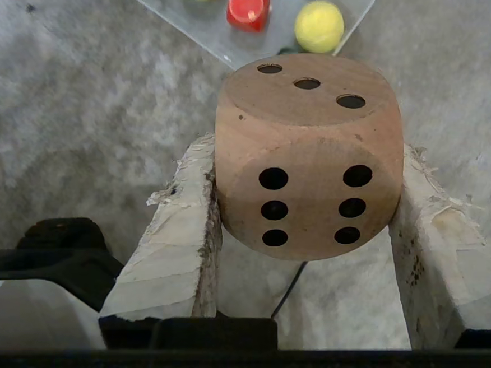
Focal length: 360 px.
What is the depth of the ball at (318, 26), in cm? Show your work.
Real size ≈ 6.2 cm
Endpoints: (295, 26), (343, 26)
Size in the image = 343 − 295 = 48 px
Depth = focal length × real size / size in the image = 360 × 6.2 / 48 = 46.5 cm
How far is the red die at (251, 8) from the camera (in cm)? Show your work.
Real size ≈ 5.3 cm
Endpoints: (228, 3), (268, 12)
Size in the image = √((268 − 228)² + (12 − 3)²) = 41 px
Depth = focal length × real size / size in the image = 360 × 5.3 / 41 = 46.5 cm
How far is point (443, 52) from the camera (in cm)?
50.3
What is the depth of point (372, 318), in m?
0.55
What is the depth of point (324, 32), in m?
0.45
